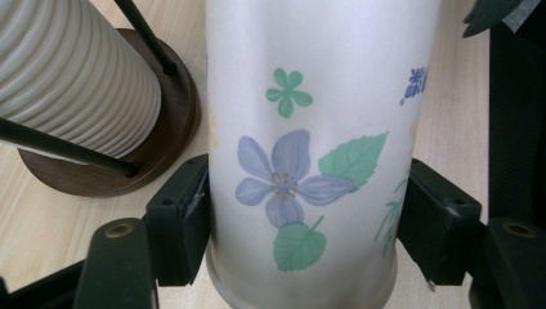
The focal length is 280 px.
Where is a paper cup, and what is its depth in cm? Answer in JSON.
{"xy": [320, 62], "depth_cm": 4.8}
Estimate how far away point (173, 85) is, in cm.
16.7
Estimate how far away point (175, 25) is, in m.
0.193
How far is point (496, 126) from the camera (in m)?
0.191
